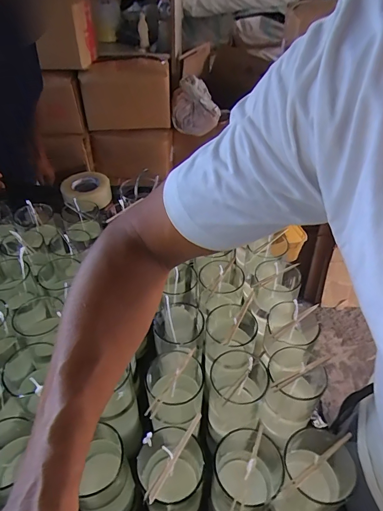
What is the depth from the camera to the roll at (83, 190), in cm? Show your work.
Opposite edges: (60, 190), (111, 190)
Real span across the line of sight ≈ 14.9 cm
Span in the image = 111 - 60 = 51 px
Focal length ≈ 360 px
Depth = focal length × real span / span in the image = 360 × 14.9 / 51 = 105.2 cm
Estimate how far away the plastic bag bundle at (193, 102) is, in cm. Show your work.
Opposite edges: (195, 76), (195, 136)
Real span across the line of sight ≈ 26.1 cm
Span in the image = 136 - 76 = 60 px
Depth = focal length × real span / span in the image = 360 × 26.1 / 60 = 156.6 cm
